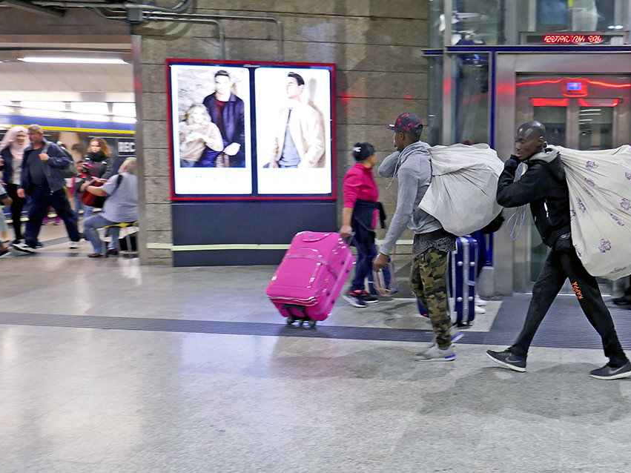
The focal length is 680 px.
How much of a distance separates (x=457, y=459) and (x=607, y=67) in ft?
15.8

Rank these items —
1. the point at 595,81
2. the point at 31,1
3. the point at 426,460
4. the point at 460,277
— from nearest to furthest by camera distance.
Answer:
the point at 426,460 < the point at 460,277 < the point at 595,81 < the point at 31,1

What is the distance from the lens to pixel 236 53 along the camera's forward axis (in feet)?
28.9

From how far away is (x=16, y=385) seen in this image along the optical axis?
433cm

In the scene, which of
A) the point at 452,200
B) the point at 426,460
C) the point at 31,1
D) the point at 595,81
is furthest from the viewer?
the point at 31,1

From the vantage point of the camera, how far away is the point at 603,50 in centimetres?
646

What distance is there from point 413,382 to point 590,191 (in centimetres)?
158

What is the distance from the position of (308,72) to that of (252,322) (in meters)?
4.03

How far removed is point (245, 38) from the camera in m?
8.80

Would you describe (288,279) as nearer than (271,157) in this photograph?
Yes

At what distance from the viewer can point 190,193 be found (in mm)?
8782

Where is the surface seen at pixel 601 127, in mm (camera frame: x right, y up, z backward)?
(2838, 1077, -6663)

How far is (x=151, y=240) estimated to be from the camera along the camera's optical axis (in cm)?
904

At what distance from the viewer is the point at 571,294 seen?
682 centimetres

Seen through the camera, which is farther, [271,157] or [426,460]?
[271,157]

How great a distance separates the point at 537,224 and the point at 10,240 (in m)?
10.0

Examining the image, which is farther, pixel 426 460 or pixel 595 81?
pixel 595 81

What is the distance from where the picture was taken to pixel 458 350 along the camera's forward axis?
4.94 m

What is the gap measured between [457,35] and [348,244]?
2343 millimetres

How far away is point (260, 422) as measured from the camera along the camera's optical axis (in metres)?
3.63

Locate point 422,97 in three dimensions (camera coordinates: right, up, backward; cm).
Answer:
(143, 187, -907)

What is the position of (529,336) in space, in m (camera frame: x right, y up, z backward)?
(1.39, -0.65, -4.37)

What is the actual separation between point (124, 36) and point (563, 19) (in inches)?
233
